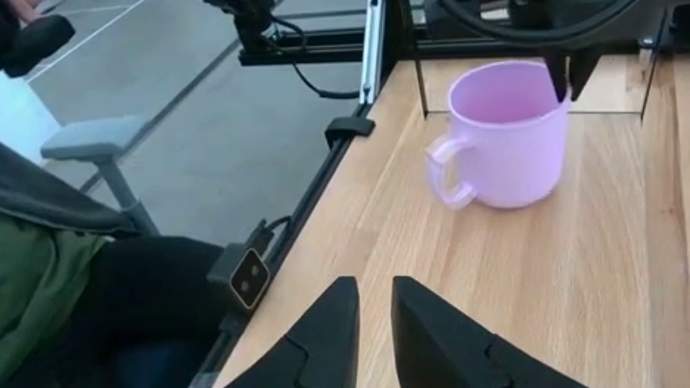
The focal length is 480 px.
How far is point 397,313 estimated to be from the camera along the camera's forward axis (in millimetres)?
97

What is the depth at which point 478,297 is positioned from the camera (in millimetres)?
338

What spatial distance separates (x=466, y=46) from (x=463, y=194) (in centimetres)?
34.2

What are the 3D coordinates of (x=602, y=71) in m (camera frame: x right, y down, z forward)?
(0.301, -0.143, 0.568)

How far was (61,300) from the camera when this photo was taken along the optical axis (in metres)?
0.537

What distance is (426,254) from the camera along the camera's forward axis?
378 millimetres

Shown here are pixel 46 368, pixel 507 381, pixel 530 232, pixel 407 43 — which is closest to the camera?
pixel 507 381

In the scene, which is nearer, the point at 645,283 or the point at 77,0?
the point at 645,283

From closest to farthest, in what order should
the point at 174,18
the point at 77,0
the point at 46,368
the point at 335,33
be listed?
the point at 46,368 < the point at 335,33 < the point at 174,18 < the point at 77,0

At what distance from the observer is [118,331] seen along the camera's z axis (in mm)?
523

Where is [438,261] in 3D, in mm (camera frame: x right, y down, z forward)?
(72, 53, 370)

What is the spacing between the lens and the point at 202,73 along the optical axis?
9.210 feet

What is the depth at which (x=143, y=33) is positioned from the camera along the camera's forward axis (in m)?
3.615

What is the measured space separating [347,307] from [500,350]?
2.8cm

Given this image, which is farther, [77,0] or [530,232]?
[77,0]

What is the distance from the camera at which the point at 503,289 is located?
337 millimetres

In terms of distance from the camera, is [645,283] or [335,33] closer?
[645,283]

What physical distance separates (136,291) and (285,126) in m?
1.741

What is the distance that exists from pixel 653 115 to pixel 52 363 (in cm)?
69.9

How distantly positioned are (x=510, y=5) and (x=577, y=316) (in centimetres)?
19.9

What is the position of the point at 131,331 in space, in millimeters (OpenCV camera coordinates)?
(-238, 153, 520)

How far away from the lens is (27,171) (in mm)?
550

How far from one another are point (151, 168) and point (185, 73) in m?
0.893
